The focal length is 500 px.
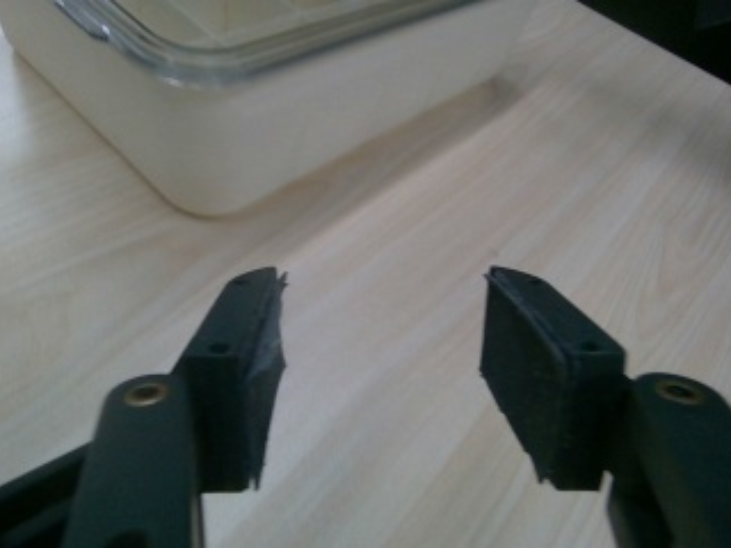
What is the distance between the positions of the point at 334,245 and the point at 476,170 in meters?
0.115

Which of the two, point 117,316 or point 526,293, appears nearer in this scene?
point 526,293

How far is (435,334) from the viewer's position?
0.219 m

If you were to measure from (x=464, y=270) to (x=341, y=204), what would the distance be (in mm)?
70

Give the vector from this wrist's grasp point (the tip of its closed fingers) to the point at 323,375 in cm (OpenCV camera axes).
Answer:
(-2.0, 3.3, 8.0)

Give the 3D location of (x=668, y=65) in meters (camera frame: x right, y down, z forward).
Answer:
(0.286, -0.198, 0.484)

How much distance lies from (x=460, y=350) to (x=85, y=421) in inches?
5.81

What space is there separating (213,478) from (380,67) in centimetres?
19.7

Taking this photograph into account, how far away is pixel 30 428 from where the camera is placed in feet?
0.501

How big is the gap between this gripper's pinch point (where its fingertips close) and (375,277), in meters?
0.117

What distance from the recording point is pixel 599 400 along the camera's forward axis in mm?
73

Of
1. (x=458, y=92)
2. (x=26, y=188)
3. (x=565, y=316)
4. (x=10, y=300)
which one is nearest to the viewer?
(x=565, y=316)

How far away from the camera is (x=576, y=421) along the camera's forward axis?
0.243ft

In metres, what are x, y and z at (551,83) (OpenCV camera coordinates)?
(0.145, -0.150, 0.396)

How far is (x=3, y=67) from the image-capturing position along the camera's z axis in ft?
0.812

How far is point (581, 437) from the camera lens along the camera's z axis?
2.96 inches

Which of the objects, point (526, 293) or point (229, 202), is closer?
point (526, 293)

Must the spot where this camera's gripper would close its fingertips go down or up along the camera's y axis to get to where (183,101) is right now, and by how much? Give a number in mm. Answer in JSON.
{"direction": "up", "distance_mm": 66}

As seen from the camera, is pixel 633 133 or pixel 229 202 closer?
pixel 229 202

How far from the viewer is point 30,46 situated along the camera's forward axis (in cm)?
23.5

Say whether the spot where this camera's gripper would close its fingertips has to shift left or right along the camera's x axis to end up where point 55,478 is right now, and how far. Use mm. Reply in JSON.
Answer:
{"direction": "left", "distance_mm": 44}

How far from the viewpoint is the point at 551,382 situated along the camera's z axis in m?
0.076

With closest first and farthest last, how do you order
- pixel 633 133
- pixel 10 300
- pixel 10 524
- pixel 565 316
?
pixel 10 524
pixel 565 316
pixel 10 300
pixel 633 133

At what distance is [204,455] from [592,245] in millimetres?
265

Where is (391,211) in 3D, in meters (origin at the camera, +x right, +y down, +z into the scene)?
(0.013, -0.033, 0.259)

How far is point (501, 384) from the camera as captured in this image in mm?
95

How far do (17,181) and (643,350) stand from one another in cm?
30.1
